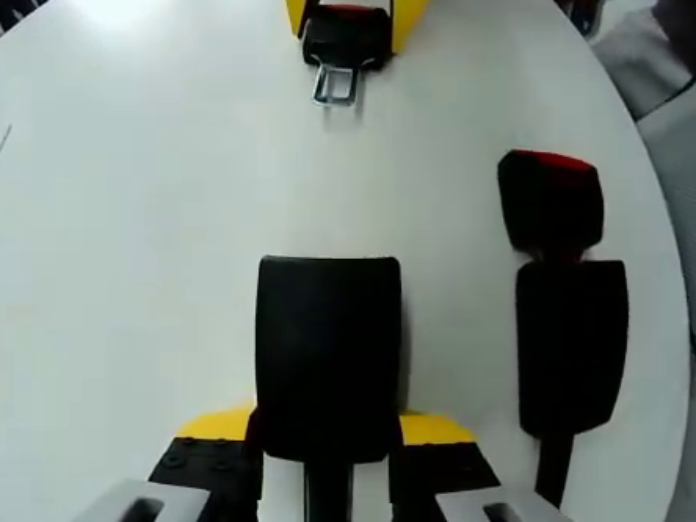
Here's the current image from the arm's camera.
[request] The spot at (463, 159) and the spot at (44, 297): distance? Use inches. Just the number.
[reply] 10.3
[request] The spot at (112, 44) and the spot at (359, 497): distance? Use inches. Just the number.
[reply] 15.5
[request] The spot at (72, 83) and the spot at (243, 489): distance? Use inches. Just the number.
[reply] 13.4
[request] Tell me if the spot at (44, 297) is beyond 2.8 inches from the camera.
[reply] yes
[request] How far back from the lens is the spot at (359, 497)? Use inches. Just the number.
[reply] 4.7
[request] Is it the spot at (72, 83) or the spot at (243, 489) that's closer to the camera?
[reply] spot at (243, 489)
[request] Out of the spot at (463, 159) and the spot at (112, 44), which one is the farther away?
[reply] spot at (112, 44)
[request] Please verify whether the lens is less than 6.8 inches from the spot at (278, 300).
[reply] yes
